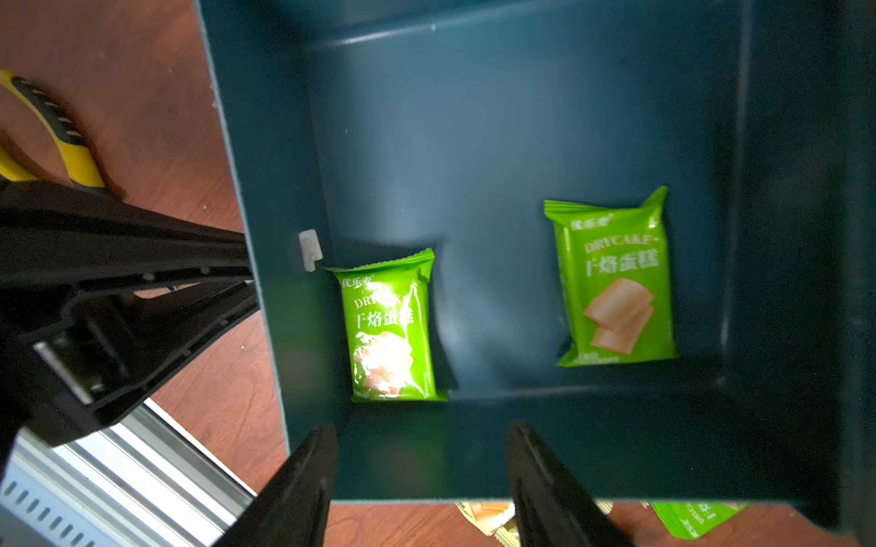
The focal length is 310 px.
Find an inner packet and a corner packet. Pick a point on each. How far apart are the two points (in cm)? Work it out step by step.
Inner packet: at (616, 280), depth ≈ 16.7 cm
Corner packet: at (391, 326), depth ≈ 18.1 cm
Difference across the image ≈ 12.7 cm
Depth difference = 18.1 - 16.7 = 1.4 cm
Straight-line distance = √(difference across the image² + depth difference²) = √(12.7² + 1.4²) = 12.8 cm
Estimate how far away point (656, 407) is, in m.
0.18
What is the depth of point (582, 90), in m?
0.17
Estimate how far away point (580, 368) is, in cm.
19.3
